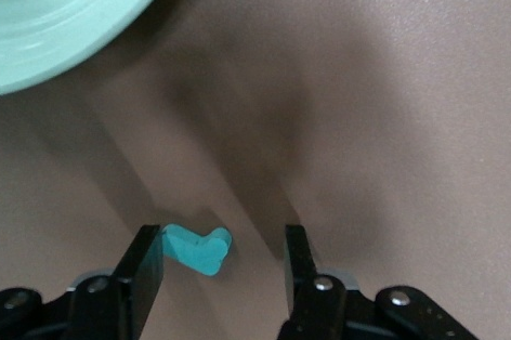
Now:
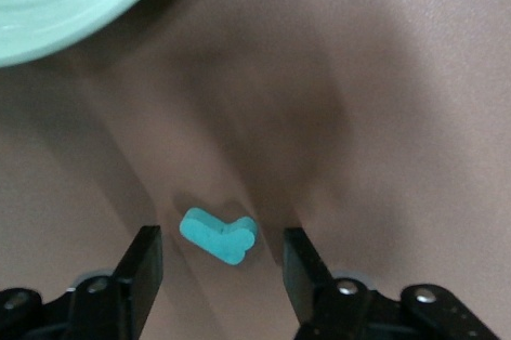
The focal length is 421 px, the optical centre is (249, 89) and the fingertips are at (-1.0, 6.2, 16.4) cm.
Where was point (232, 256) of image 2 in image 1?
[209, 266]
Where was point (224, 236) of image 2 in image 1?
[199, 249]
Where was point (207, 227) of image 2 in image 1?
[184, 240]
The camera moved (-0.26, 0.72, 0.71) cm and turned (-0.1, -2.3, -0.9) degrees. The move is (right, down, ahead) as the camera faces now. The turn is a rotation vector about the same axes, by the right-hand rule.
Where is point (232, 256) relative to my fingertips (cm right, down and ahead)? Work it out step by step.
In image 1: (209, 266)
Lens distortion: small, but the shift is too small to rely on once the turn is undone
Depth by eye ≈ 14.7 cm
Right of the camera = (x - centre x) * depth / focal length = (232 - 249) * 14.7 / 421 = -0.6 cm
Down from the camera = (y - centre y) * depth / focal length = (256 - 89) * 14.7 / 421 = 5.8 cm
From the fingertips = (right, down, depth) - fingertips = (-0.6, 5.8, 14.7) - (-1.0, 6.2, 16.4) = (0.4, -0.4, -1.7) cm
Is that point where the fingertips would close? yes
